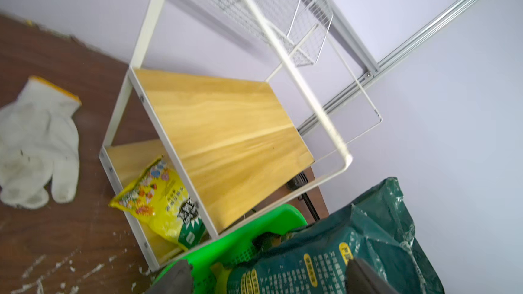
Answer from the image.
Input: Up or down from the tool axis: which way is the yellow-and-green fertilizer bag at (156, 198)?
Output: Go down.
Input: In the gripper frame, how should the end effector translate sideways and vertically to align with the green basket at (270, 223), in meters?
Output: Go 0.010 meters to the right and 0.238 meters down.
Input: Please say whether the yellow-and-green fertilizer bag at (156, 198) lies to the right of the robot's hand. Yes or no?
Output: No.
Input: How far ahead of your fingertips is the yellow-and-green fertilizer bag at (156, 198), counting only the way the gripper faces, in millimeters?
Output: Approximately 195 millimeters.
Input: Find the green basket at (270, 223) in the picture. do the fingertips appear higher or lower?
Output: In the picture, the fingertips appear lower than the green basket at (270, 223).
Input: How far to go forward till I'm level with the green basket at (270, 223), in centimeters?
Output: Looks like 26.8 centimeters.
